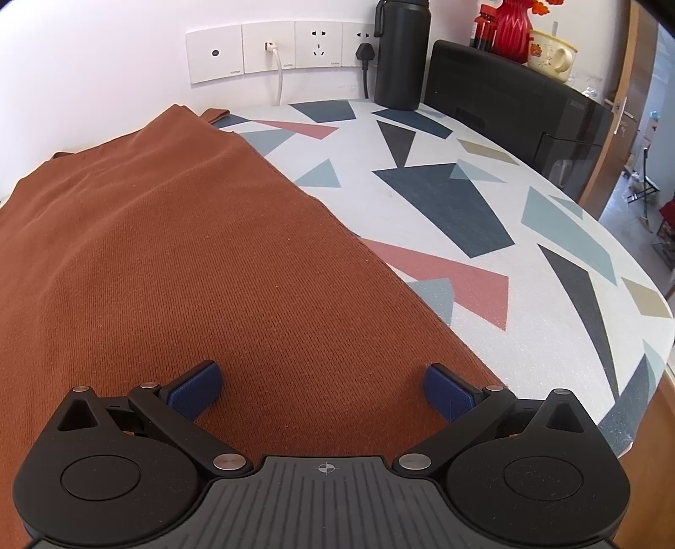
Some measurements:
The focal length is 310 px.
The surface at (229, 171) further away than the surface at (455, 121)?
No.
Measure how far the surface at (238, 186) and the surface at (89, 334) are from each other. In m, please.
0.175 m.
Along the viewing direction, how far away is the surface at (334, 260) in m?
0.205 m.
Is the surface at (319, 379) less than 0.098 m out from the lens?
No.
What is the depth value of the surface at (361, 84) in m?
0.491 m.
